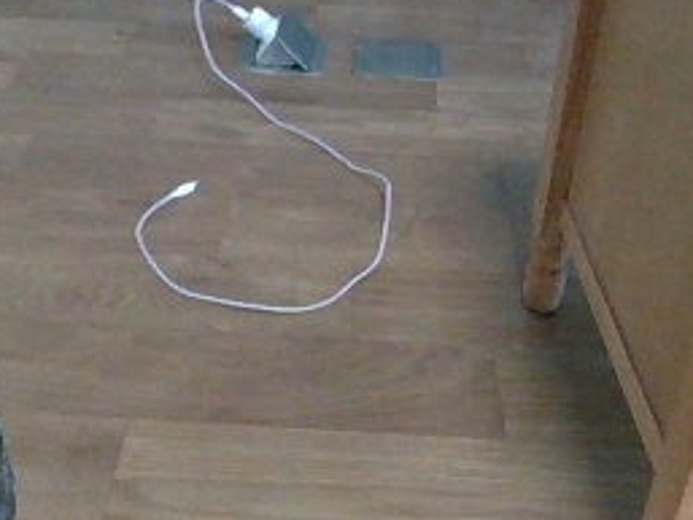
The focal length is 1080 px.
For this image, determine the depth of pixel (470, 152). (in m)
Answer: about 1.29 metres
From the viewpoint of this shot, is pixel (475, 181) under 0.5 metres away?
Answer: no
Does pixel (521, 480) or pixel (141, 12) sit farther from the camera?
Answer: pixel (141, 12)
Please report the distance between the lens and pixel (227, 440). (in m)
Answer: about 0.87 metres
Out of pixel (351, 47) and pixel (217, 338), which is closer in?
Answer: pixel (217, 338)
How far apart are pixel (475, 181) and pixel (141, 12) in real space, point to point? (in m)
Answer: about 0.68 metres
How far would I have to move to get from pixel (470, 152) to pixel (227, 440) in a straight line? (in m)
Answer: about 0.56 metres
